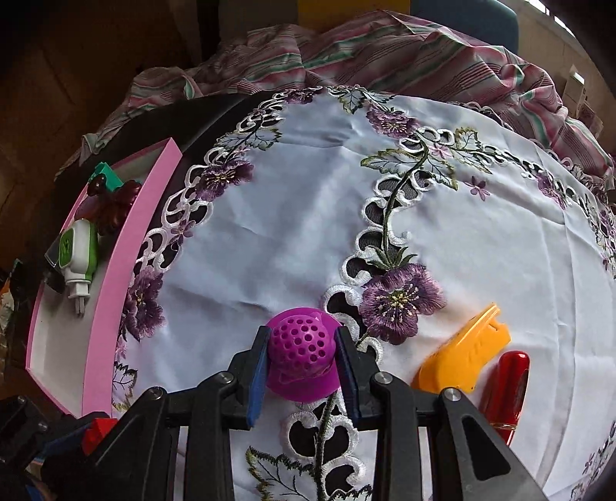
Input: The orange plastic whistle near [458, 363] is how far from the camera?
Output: About 97 mm.
